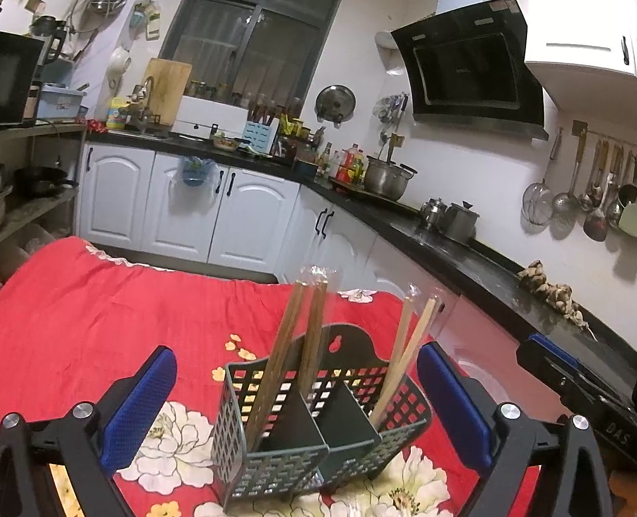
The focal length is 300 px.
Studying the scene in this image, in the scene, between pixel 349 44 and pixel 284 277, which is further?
pixel 349 44

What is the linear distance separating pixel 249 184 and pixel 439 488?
1568mm

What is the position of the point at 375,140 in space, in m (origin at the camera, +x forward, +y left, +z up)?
(2.051, -0.432, 0.870)

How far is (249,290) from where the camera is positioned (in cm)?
55.0

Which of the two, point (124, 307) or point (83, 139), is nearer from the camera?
point (124, 307)

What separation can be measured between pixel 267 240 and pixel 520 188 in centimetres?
138.2

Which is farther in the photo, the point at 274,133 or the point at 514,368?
the point at 274,133

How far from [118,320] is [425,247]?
68.2 cm

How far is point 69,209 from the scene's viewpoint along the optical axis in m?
1.181

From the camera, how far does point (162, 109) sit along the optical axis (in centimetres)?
163.5

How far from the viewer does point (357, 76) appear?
200.6cm

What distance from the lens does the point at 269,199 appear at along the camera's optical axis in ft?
5.371

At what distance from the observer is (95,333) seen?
0.955 ft

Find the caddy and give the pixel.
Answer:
(322, 425)

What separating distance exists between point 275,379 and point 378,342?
345mm

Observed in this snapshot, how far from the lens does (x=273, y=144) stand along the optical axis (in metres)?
2.013

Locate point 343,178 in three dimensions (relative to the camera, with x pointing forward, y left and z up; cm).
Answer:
(185.6, -16.6, 51.2)

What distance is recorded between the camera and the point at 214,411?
277 mm
